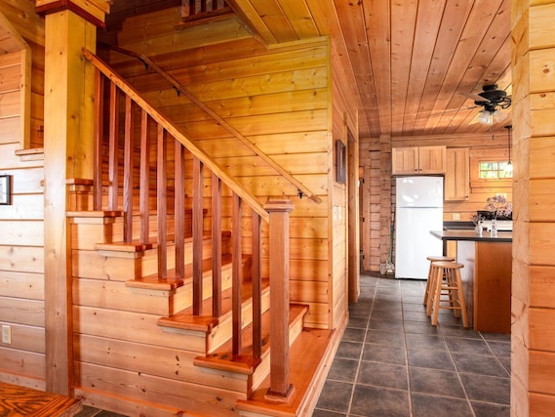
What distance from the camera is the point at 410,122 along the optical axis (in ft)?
18.1

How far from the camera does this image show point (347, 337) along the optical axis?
3.31 m

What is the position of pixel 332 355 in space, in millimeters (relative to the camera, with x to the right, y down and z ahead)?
(441, 1188, 2744)

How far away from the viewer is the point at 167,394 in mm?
1946

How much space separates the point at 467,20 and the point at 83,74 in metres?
2.71

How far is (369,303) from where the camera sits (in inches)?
176

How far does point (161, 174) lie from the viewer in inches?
78.3

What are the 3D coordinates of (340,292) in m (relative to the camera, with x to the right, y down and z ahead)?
(0.63, 0.84, 3.39)

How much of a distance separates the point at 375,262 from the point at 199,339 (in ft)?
17.6

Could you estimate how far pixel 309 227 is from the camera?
282 cm

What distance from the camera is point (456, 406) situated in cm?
214

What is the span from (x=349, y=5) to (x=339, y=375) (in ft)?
8.70

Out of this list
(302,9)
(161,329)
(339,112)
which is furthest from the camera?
(339,112)

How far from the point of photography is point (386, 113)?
5.00 metres

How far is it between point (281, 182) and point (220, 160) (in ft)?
1.97

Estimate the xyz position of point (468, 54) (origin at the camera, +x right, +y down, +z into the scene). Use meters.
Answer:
(1.71, -1.38, 3.04)

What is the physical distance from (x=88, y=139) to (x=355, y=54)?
2.31 metres

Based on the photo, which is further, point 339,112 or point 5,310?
point 339,112

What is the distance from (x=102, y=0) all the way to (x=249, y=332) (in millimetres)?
2422

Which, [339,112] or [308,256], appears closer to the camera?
[308,256]

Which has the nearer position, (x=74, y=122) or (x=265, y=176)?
(x=74, y=122)

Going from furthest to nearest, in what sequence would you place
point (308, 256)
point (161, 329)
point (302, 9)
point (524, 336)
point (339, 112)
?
point (339, 112) > point (308, 256) > point (302, 9) > point (161, 329) > point (524, 336)

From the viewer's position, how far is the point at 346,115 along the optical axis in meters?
3.79
